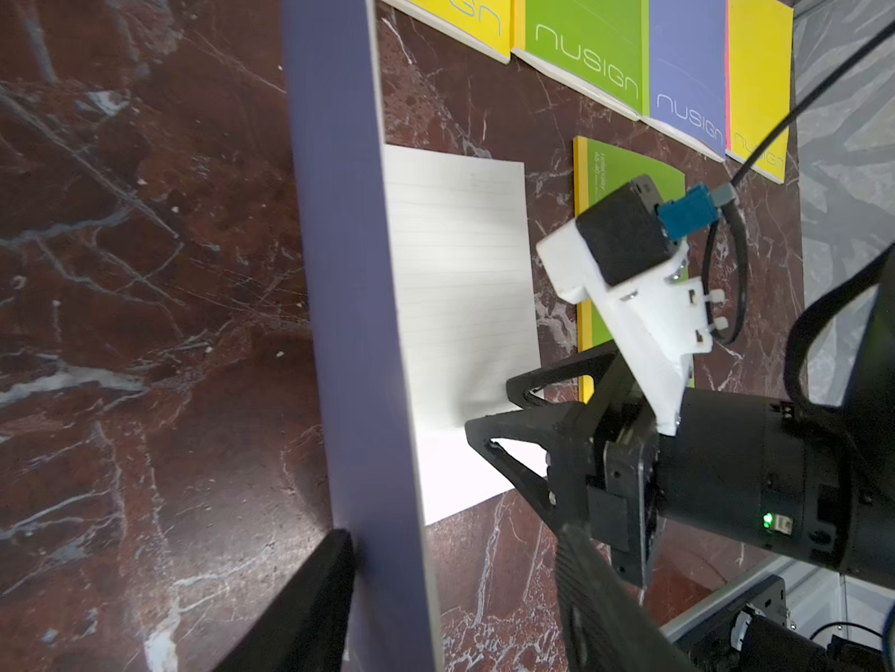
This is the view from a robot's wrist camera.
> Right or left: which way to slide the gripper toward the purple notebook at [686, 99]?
Right.
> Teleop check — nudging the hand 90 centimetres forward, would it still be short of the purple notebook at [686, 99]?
No.
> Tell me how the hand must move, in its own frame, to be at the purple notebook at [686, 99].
Right: 23.0 centimetres / up: 11.5 centimetres / forward: 36.7 centimetres.
